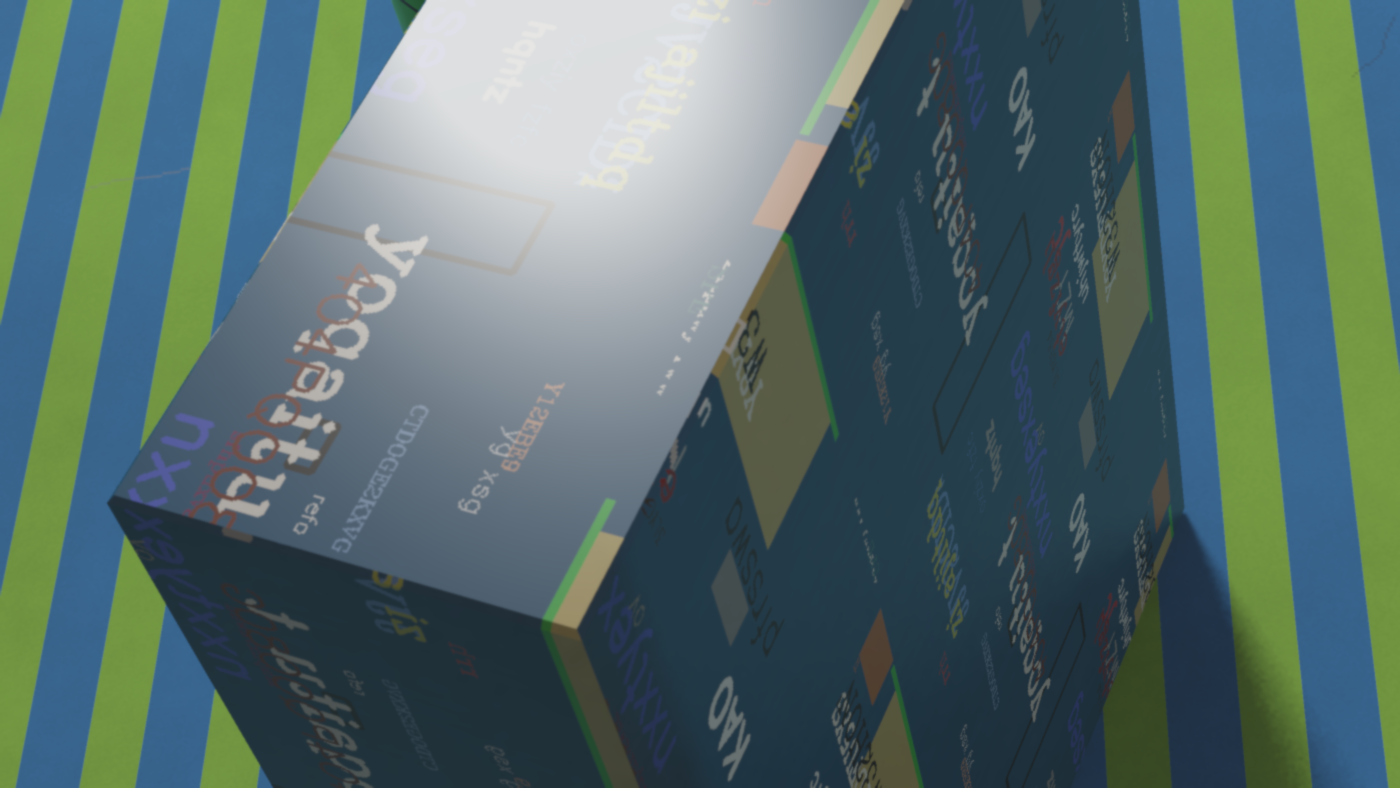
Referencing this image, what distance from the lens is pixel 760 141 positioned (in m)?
0.35

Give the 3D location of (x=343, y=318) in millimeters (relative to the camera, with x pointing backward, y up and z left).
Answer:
(-342, 9, 41)

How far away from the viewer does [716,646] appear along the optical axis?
0.35m

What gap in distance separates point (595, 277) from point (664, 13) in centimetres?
4.1

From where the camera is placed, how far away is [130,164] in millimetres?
651

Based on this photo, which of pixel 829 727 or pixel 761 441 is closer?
pixel 761 441

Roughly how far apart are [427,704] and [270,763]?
44mm

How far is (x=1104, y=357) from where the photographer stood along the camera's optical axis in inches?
18.62

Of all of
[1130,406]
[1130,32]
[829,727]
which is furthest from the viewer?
[1130,406]

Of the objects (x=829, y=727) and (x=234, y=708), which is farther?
(x=829, y=727)

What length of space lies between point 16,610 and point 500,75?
0.855 feet

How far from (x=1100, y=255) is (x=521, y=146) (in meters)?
0.13

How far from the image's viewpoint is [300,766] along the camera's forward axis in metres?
0.37

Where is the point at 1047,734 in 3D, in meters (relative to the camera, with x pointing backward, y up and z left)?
(-0.495, -0.056, -0.057)

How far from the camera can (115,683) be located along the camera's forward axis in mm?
568

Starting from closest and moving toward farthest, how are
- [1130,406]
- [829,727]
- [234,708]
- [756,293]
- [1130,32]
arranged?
[756,293] → [234,708] → [829,727] → [1130,32] → [1130,406]

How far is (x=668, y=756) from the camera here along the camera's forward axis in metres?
0.34

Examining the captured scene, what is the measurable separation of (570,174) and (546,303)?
0.75 inches

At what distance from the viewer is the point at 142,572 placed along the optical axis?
0.58m

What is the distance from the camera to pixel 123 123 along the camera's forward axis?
65.9 centimetres

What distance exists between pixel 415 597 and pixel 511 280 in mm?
42

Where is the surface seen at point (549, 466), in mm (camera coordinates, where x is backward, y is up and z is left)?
(-324, -8, 16)
